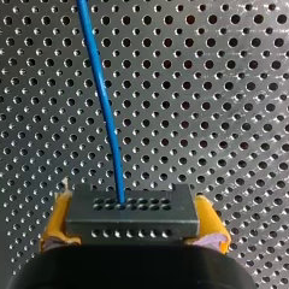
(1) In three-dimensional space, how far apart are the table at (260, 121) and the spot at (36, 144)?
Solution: 24.0cm
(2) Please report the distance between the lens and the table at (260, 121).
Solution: 36.6cm
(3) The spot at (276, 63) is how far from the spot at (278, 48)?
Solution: 1.3cm
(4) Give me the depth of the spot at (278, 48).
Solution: 34.2cm
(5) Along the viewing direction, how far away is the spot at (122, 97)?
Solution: 37.4cm
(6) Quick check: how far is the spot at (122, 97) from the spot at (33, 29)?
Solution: 11.1cm
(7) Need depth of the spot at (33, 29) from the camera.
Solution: 36.3cm
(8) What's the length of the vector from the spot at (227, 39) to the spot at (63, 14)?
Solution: 15.8cm
